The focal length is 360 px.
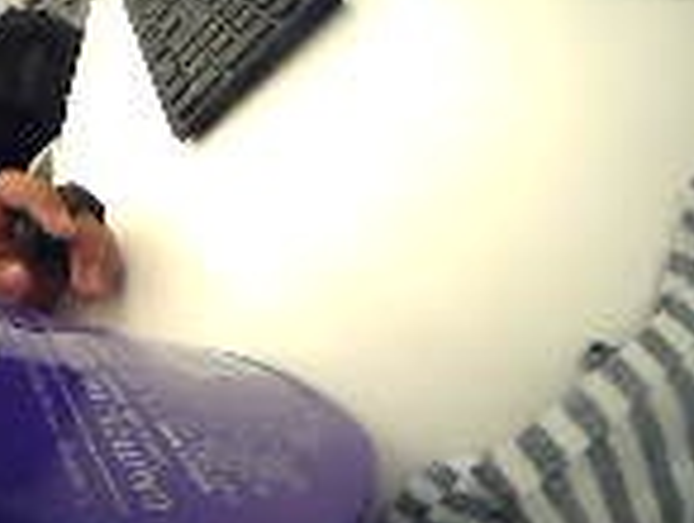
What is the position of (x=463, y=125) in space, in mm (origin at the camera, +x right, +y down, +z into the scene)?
(34, -35, 99)

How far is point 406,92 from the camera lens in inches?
4.23

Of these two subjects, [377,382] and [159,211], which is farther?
[159,211]

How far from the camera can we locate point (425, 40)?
0.354 feet

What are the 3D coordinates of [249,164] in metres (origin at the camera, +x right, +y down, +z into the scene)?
(-0.034, -0.035, 0.125)

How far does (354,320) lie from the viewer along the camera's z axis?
0.100 meters

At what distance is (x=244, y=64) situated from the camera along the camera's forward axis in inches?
4.65

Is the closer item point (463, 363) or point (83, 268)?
point (463, 363)

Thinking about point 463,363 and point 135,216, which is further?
point 135,216

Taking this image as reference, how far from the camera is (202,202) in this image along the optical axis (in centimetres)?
13.0

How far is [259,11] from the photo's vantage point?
11.8 centimetres

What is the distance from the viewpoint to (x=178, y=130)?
0.414 feet

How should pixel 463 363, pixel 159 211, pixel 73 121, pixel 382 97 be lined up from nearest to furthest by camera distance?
pixel 463 363 → pixel 382 97 → pixel 159 211 → pixel 73 121

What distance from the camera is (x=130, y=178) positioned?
151mm

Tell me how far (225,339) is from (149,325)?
0.123ft

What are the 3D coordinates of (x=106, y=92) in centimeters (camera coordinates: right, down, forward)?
(-16.1, -10.9, 18.7)

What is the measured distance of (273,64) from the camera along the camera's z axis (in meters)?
0.130

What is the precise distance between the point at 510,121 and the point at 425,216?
35mm

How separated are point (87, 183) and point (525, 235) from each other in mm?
208

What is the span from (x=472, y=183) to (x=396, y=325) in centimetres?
4.1

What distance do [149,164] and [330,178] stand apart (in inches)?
3.78

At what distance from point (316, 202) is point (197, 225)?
4.9cm

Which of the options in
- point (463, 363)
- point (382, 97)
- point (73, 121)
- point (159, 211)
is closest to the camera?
point (463, 363)
